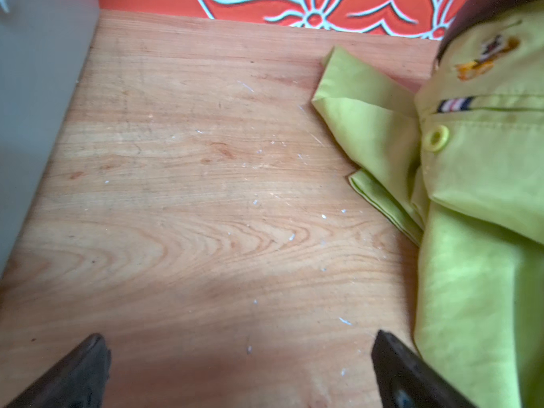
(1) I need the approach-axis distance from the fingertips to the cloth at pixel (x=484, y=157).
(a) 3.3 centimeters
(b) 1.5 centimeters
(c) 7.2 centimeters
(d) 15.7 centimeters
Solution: (c)
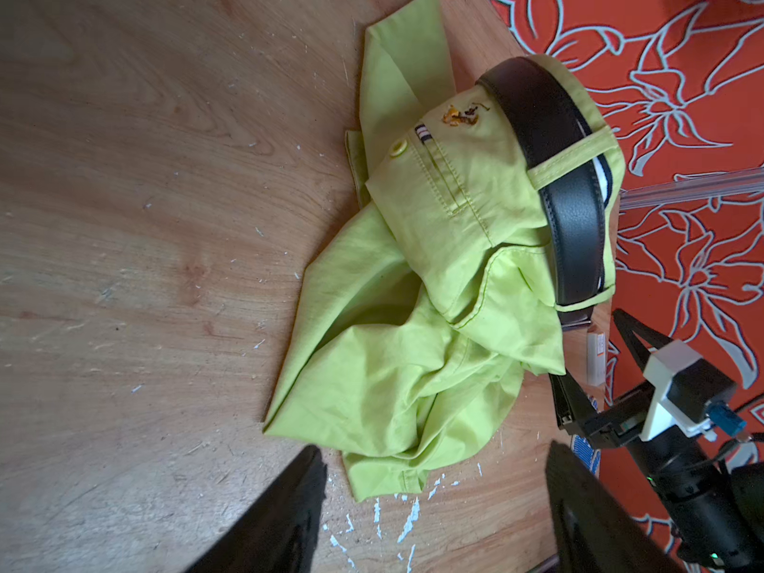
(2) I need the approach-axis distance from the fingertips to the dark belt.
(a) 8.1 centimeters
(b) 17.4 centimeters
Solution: (b)
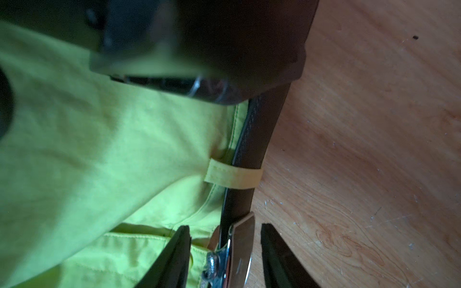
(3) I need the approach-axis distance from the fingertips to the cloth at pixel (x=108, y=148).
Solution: 2.1 centimeters
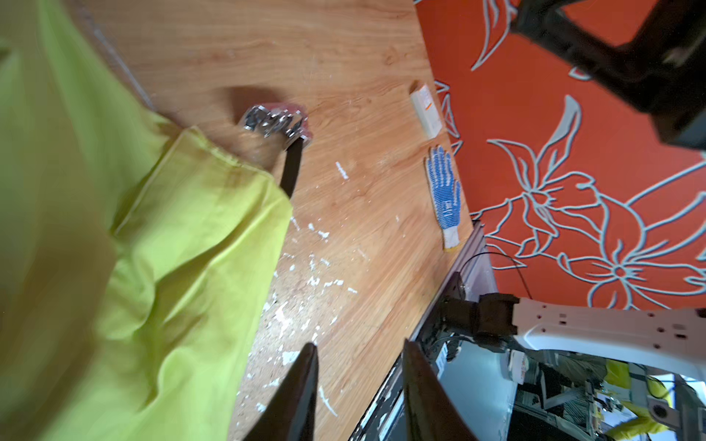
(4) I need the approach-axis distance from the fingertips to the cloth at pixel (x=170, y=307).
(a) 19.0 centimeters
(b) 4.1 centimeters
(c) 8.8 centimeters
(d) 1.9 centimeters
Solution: (b)
